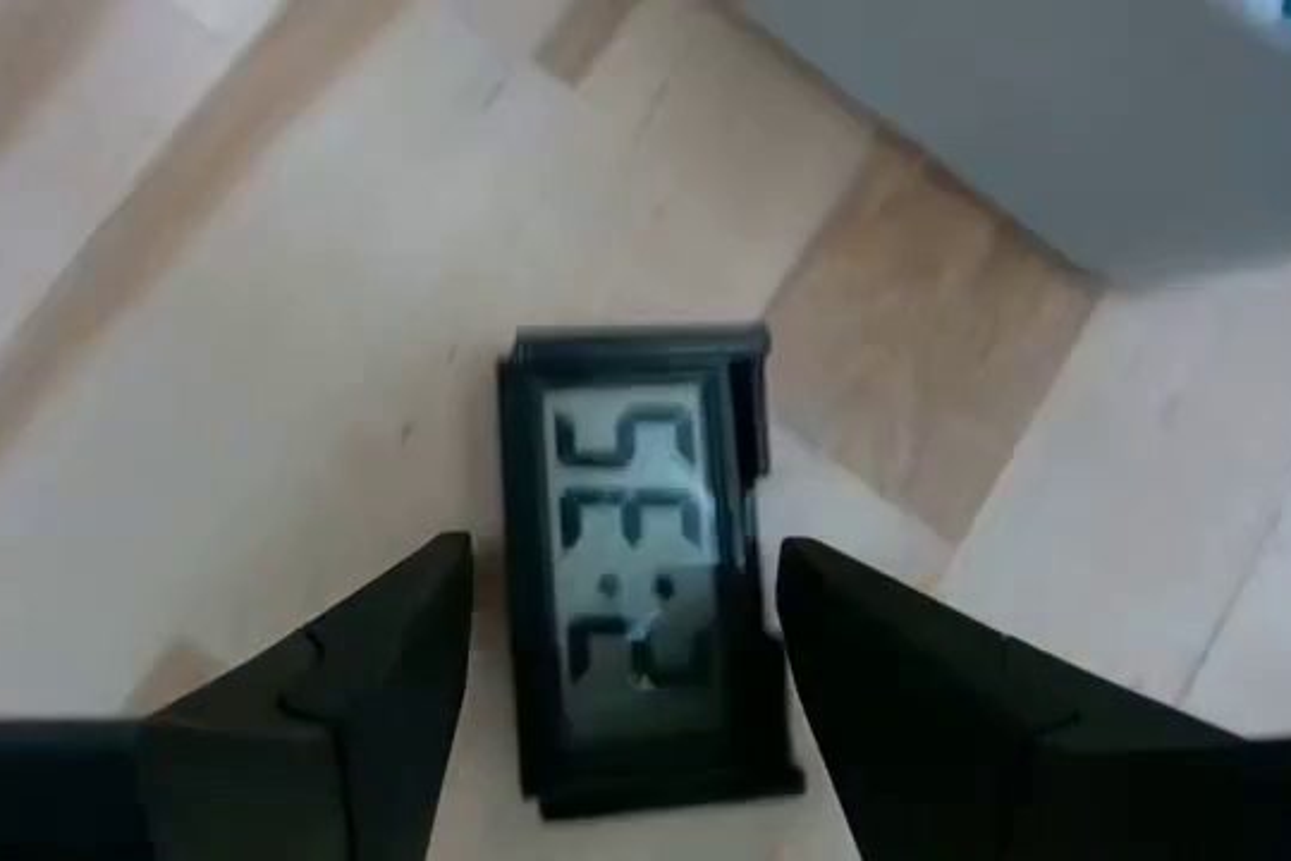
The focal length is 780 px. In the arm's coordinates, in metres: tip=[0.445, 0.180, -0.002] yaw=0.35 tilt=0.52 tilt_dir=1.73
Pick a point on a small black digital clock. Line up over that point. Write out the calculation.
Small black digital clock: pixel (644, 563)
Spot straight below the gripper: (631, 565)
Offset right in the image ~ 0.000 m
Offset up in the image ~ 0.000 m
Image right, in the arm's axes = (cos(yaw), sin(yaw)) = (cos(0.35), sin(0.35)) = (0.939, 0.343)
Image up, in the arm's axes = (-sin(yaw), cos(yaw)) = (-0.343, 0.939)
Move = offset right * image right + offset up * image up = 0.000 * (0.939, 0.343) + 0.000 * (-0.343, 0.939) = (0.000, 0.000) m
New position = tip + move = (0.445, 0.180) + (0.000, 0.000) = (0.445, 0.180) m
Distance to move = sqrt(0.000**2 + 0.000**2) = 0.000 m
Lined up before the move (within 0.02 m)? 0.000 < 0.02, so yes
